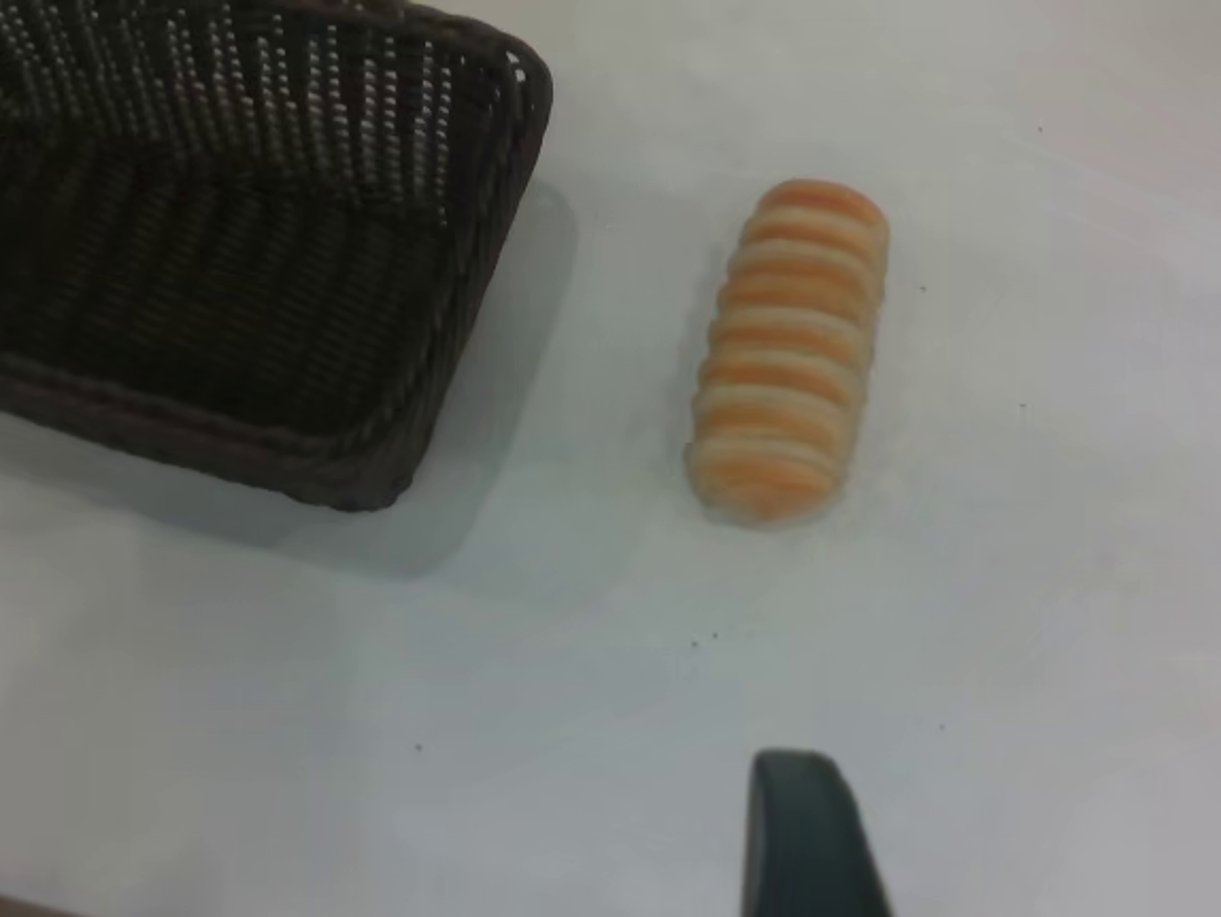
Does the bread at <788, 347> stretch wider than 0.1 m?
No

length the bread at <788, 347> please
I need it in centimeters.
14.1 cm

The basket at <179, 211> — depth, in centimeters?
57.6 cm

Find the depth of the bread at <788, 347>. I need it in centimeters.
49.1 cm

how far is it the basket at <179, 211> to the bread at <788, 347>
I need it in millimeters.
276 mm

